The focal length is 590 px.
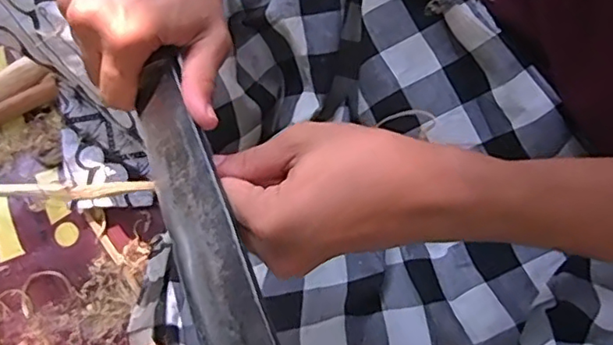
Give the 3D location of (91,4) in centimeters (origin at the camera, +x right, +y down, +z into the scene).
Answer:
(-10.9, -8.5, 29.0)

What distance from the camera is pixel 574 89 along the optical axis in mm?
357

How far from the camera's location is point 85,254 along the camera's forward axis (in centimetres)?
52.9

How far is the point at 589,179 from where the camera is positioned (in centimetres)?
29.9

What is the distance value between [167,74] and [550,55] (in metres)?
0.22

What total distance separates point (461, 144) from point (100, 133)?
1.095ft

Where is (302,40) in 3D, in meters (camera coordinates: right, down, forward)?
(-0.003, -0.095, 0.417)

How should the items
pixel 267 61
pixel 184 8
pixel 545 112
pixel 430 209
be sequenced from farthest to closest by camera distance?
pixel 267 61, pixel 545 112, pixel 184 8, pixel 430 209

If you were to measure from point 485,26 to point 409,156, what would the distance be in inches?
5.41

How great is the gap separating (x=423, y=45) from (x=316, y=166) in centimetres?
18.3

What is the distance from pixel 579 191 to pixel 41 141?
46.9cm

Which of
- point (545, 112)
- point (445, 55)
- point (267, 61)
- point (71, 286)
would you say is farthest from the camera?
point (71, 286)

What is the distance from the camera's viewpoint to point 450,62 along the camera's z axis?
0.41 m

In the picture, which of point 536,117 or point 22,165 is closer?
point 536,117

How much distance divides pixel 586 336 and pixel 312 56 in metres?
0.24

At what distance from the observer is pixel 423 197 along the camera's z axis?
0.882ft

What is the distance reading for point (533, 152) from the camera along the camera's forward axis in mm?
383

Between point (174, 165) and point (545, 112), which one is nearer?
point (174, 165)

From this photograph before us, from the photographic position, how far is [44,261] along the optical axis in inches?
20.71

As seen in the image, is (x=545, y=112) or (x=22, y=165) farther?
(x=22, y=165)

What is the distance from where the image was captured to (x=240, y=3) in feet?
1.50

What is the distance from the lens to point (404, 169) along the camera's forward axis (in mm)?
269

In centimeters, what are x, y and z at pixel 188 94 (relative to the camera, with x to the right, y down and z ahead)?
(-6.1, -4.0, 29.8)
